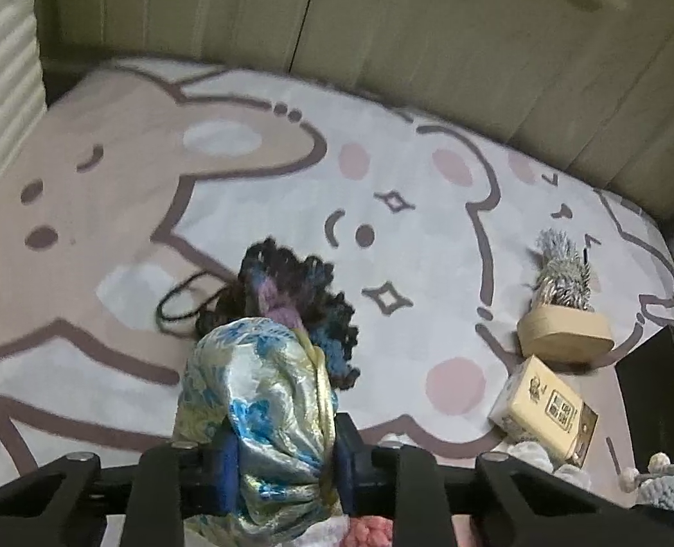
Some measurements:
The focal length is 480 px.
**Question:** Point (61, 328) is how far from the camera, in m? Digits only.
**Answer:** 0.252

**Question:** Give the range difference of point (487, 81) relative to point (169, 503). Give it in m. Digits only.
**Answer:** 0.385

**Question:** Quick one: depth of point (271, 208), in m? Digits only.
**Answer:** 0.353

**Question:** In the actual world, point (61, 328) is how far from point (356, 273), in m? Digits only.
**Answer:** 0.202

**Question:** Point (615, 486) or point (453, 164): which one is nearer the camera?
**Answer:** point (615, 486)

